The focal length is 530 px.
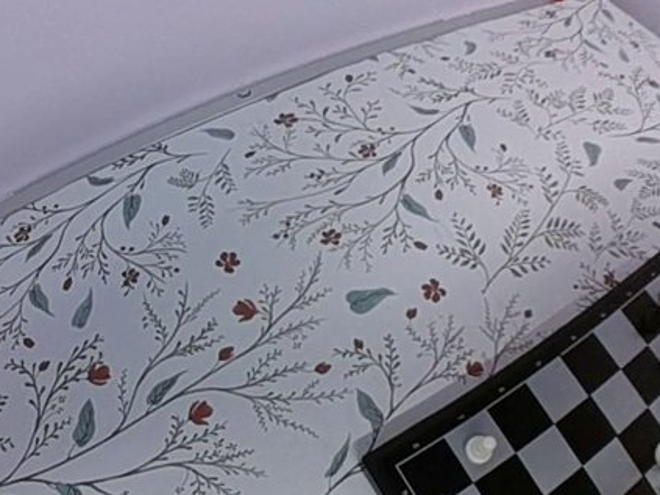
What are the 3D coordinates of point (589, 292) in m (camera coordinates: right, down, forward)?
(0.189, 0.030, 0.357)

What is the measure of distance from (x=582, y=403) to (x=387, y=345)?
131 mm

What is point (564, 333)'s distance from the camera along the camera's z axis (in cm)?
32.3

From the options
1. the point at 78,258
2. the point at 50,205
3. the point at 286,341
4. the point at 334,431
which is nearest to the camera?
the point at 334,431

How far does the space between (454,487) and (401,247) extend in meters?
0.17

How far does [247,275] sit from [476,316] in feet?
0.52

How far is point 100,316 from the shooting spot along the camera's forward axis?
338mm

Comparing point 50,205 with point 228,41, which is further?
point 228,41

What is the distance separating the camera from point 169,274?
35.7 cm

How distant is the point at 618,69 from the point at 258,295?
1.518ft

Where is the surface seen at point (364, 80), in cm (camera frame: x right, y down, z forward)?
(3.3, -15.3, 47.4)

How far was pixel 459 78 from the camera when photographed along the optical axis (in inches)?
18.94

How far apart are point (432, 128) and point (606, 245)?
172 mm

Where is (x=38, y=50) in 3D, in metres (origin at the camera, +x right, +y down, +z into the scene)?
(-0.214, -0.152, 0.339)

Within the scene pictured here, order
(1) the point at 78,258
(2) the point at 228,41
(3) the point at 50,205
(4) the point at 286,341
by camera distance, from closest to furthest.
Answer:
(4) the point at 286,341 < (1) the point at 78,258 < (3) the point at 50,205 < (2) the point at 228,41

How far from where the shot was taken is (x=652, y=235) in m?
0.39

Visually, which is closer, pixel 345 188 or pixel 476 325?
pixel 476 325

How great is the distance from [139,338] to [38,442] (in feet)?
0.32

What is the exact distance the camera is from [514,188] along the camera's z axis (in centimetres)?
40.8

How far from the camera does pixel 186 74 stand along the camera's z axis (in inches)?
17.38

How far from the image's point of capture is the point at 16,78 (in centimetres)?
34.4

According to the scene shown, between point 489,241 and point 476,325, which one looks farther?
point 489,241

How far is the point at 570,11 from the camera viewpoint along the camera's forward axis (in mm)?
572
